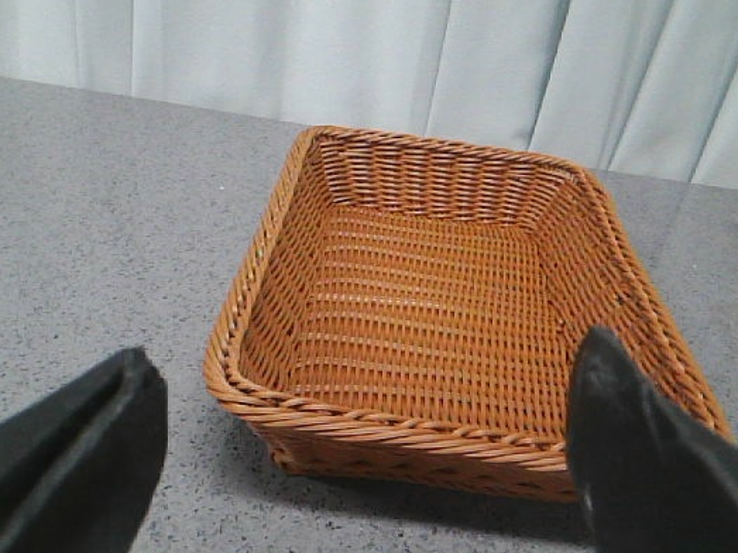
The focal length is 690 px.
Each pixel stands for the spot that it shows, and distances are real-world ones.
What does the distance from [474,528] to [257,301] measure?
15.5cm

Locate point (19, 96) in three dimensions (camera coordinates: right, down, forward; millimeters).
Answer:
(-350, -180, 699)

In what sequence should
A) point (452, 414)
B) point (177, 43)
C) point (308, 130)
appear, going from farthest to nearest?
1. point (177, 43)
2. point (308, 130)
3. point (452, 414)

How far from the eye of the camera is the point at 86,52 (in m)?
0.717

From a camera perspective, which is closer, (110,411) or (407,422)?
(110,411)

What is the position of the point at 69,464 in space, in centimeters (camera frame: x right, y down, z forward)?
(-3.4, 2.1, 8.0)

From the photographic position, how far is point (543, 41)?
2.270 ft

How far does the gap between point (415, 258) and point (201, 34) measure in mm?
363

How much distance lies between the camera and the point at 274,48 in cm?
71.2

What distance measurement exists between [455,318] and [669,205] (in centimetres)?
36.5

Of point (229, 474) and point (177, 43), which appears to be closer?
point (229, 474)

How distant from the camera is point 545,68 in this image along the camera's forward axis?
2.322 feet

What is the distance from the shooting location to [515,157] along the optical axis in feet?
1.857

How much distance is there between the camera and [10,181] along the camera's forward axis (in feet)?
1.812

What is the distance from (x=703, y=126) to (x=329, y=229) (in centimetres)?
46.8

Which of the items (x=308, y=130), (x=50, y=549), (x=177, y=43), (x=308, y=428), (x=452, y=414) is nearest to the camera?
(x=50, y=549)

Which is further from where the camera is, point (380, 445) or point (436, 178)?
point (436, 178)

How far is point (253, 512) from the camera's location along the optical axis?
325 millimetres

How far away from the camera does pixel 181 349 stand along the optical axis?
411 mm

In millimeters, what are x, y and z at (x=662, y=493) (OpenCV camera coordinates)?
(36, 26, 85)

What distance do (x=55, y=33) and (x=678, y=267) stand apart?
0.639 m

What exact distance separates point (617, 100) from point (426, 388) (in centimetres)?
46.9

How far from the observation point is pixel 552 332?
18.07 inches
